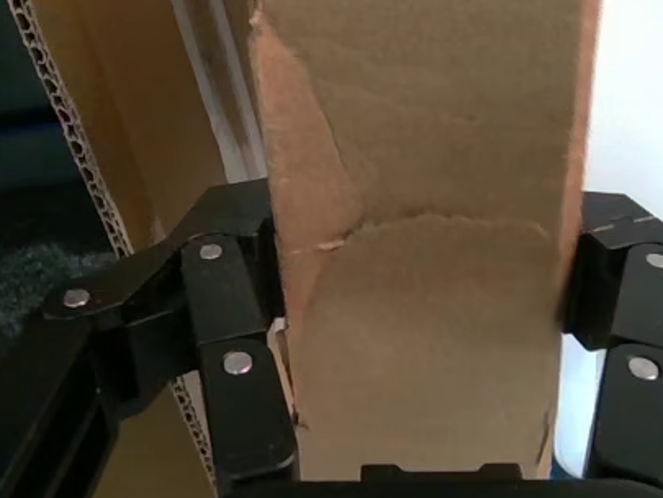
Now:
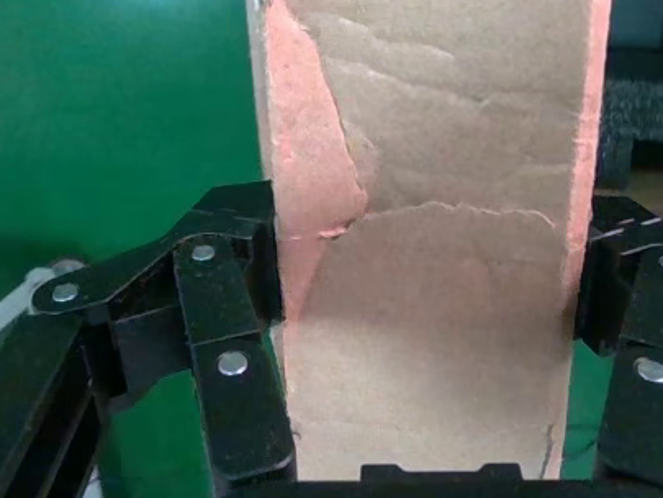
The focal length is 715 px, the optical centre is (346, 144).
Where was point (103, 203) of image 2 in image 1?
out of view
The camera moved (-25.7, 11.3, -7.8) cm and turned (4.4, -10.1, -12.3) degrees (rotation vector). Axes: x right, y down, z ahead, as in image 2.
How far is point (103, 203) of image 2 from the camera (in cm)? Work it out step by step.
In image 1: out of view, so can't triangulate
Estimated depth ≈ 167.7 cm
